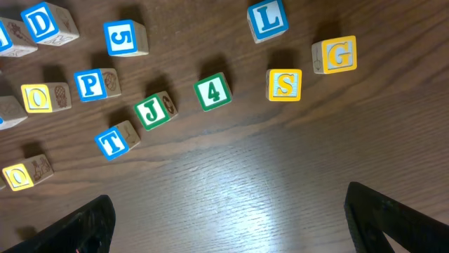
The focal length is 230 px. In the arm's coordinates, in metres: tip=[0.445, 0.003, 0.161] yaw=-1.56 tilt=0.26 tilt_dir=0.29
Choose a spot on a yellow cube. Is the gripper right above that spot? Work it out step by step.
Yellow cube: at (334, 52)
Going straight down, the gripper lands at: (233, 129)
Gap right in the picture ~ 0.091 m
Gap up in the picture ~ 0.080 m
Picture right, in the arm's axes = (cos(yaw), sin(yaw)) = (cos(-1.56), sin(-1.56)) = (0.011, -1.000)
Picture up, in the arm's axes = (-sin(yaw), cos(yaw)) = (1.000, 0.011)
Move = gap right * picture right + gap up * picture up = 0.091 * (0.011, -1.000) + 0.080 * (1.000, 0.011) = (0.081, -0.090) m
Goal = tip + move = (0.445, 0.003) + (0.081, -0.090) = (0.526, -0.087) m
Distance to move = sqrt(0.081**2 + (-0.090)**2) = 0.121 m
Lined up (within 0.02 m)? 0.121 >= 0.02, so no
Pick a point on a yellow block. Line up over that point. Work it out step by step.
Yellow block: at (35, 91)
Going straight down, the gripper lands at: (233, 129)
Gap right in the picture ~ -0.207 m
Gap up in the picture ~ 0.041 m
Picture right, in the arm's axes = (cos(yaw), sin(yaw)) = (cos(-1.56), sin(-1.56)) = (0.011, -1.000)
Picture up, in the arm's axes = (-sin(yaw), cos(yaw)) = (1.000, 0.011)
Move = gap right * picture right + gap up * picture up = -0.207 * (0.011, -1.000) + 0.041 * (1.000, 0.011) = (0.039, 0.207) m
Goal = tip + move = (0.445, 0.003) + (0.039, 0.207) = (0.484, 0.210) m
Distance to move = sqrt(0.039**2 + 0.207**2) = 0.211 m
Lined up already (within 0.02 m)? 0.211 >= 0.02, so no
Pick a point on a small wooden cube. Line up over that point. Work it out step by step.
Small wooden cube: at (25, 174)
Going straight down, the gripper lands at: (233, 129)
Gap right in the picture ~ -0.239 m
Gap up in the picture ~ -0.054 m
Picture right, in the arm's axes = (cos(yaw), sin(yaw)) = (cos(-1.56), sin(-1.56)) = (0.011, -1.000)
Picture up, in the arm's axes = (-sin(yaw), cos(yaw)) = (1.000, 0.011)
Move = gap right * picture right + gap up * picture up = -0.239 * (0.011, -1.000) + (-0.054) * (1.000, 0.011) = (-0.057, 0.238) m
Goal = tip + move = (0.445, 0.003) + (-0.057, 0.238) = (0.388, 0.241) m
Distance to move = sqrt((-0.057)**2 + 0.238**2) = 0.245 m
Lined up already (within 0.02 m)? 0.245 >= 0.02, so no
